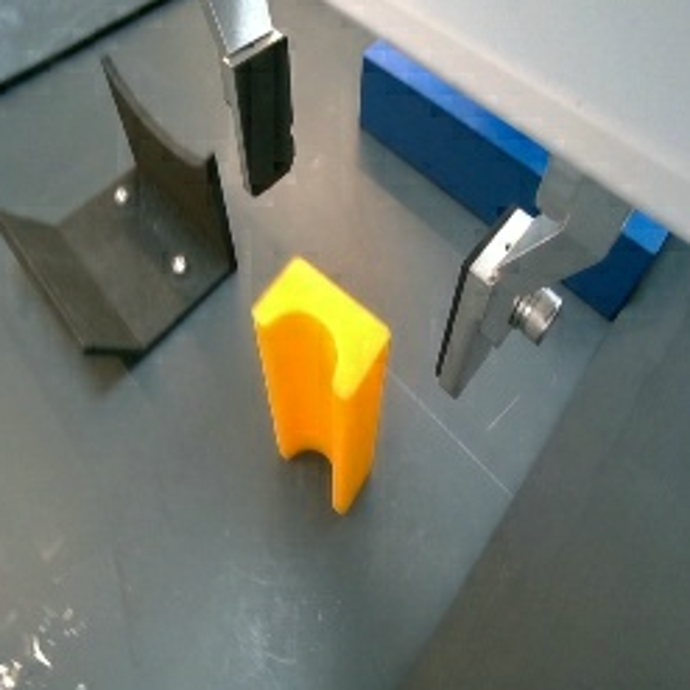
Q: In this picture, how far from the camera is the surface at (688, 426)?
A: 20.2 centimeters
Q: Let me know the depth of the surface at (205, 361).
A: 27.6 centimeters
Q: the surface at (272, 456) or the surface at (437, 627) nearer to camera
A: the surface at (437, 627)
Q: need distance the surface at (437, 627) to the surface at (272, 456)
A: 10.9 centimeters
